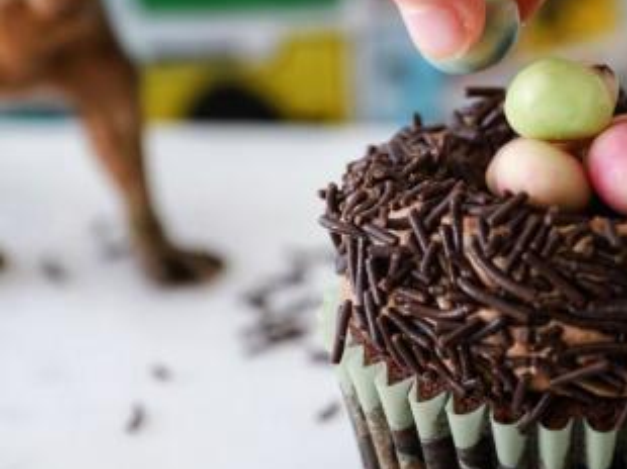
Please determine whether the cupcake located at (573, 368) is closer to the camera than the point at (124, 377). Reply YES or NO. YES
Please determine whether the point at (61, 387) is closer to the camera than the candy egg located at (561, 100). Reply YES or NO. NO
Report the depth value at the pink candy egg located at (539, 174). About 29.7 centimeters.
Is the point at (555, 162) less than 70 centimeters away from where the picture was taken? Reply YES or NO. YES
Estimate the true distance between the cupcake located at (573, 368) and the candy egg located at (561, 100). 4.0 centimeters
